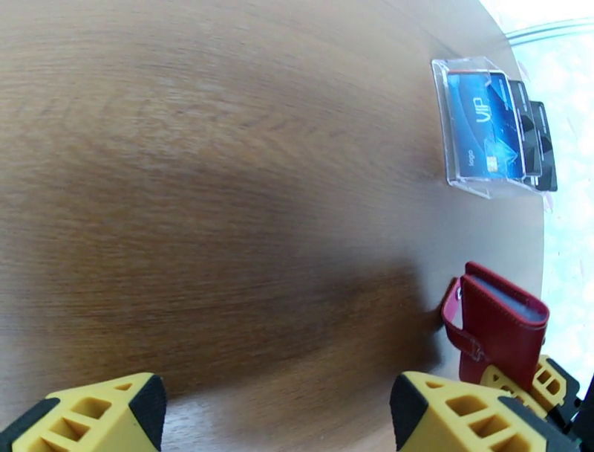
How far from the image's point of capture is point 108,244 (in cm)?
9.2

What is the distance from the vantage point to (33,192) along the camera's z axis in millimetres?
78

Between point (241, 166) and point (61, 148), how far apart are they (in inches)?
2.72

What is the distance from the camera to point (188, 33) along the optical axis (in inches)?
4.09

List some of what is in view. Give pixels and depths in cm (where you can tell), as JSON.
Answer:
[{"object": "clear rack", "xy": [475, 178]}, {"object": "card holder", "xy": [493, 326], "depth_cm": 14.7}]

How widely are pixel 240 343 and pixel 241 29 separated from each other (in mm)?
134

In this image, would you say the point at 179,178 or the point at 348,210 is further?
the point at 348,210

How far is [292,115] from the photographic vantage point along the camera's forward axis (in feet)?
0.426

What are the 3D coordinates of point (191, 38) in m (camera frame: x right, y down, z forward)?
(-0.038, -0.080, 0.105)

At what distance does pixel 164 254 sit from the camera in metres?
0.103

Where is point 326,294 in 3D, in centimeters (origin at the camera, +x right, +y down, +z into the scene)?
(1.9, 2.7, 14.0)

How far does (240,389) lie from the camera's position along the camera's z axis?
0.386 feet

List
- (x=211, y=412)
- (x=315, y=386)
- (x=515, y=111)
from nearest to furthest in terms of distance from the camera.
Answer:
(x=211, y=412) → (x=315, y=386) → (x=515, y=111)

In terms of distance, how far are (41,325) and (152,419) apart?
5.0cm

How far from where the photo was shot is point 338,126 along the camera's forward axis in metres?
0.143

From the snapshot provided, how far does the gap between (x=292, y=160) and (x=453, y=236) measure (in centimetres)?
14.3

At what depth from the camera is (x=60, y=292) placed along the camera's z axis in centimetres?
8.3

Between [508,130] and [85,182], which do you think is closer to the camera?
[85,182]
